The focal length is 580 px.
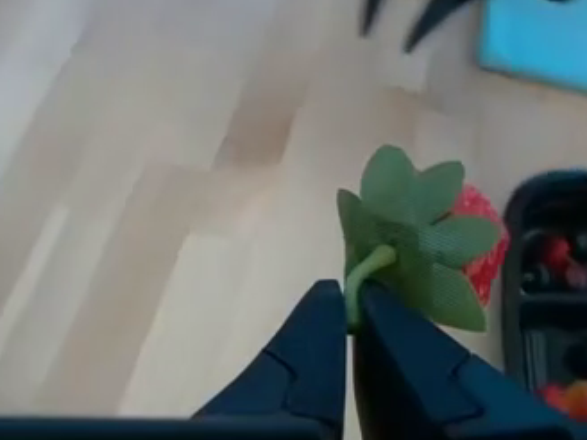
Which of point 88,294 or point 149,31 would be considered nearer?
point 88,294

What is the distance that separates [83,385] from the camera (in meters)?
0.365

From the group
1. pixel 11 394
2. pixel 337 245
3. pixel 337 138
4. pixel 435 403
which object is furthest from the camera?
pixel 337 138

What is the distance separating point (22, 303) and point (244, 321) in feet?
0.485

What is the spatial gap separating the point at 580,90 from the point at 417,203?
1.551 feet

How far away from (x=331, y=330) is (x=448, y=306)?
41 millimetres

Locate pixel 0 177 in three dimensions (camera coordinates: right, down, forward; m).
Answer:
(-0.216, -0.031, 0.426)

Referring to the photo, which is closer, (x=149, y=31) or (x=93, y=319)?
(x=93, y=319)

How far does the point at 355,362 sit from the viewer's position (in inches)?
3.65

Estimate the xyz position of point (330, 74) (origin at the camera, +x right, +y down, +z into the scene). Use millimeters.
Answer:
(32, -127, 502)

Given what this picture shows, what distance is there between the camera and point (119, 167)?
1.443 ft

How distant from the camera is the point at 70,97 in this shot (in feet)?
1.527

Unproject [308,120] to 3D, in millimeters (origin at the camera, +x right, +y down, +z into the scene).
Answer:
(13, -82, 478)

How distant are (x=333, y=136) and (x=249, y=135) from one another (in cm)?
6.8

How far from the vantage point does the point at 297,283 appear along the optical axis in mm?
411

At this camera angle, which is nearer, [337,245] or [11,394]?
[11,394]

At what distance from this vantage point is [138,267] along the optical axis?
405 mm

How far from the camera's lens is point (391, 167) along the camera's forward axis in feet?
0.418

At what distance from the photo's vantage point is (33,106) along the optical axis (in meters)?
0.458

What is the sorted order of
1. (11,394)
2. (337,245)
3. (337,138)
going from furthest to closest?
(337,138) → (337,245) → (11,394)

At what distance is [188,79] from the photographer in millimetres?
486

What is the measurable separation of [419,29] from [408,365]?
365mm

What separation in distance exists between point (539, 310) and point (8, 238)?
365 millimetres
